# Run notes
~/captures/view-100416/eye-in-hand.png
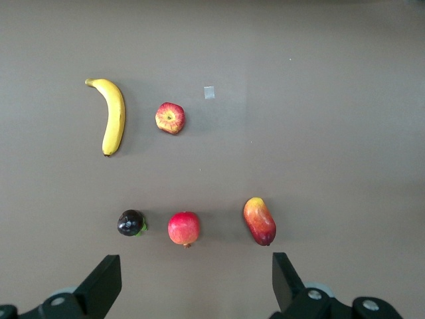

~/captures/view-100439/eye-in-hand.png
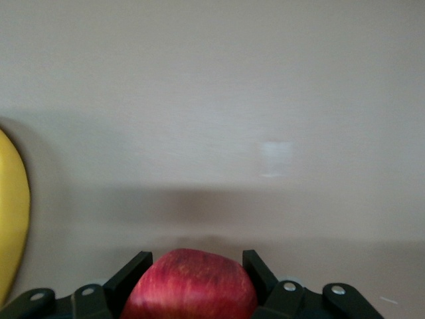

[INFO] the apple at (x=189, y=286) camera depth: 0.109 metres.
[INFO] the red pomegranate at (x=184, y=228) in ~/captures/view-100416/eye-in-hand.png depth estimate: 0.598 metres.
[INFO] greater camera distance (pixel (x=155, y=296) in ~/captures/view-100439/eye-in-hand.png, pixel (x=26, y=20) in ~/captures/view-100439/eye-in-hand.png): Pixel (x=26, y=20) in ~/captures/view-100439/eye-in-hand.png.
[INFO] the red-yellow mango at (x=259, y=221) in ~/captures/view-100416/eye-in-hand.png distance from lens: 0.606 metres.
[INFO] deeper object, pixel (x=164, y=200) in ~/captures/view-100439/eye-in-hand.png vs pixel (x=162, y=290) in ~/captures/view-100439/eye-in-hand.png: Pixel (x=164, y=200) in ~/captures/view-100439/eye-in-hand.png.
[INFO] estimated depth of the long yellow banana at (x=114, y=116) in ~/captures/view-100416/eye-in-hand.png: 0.603 metres.
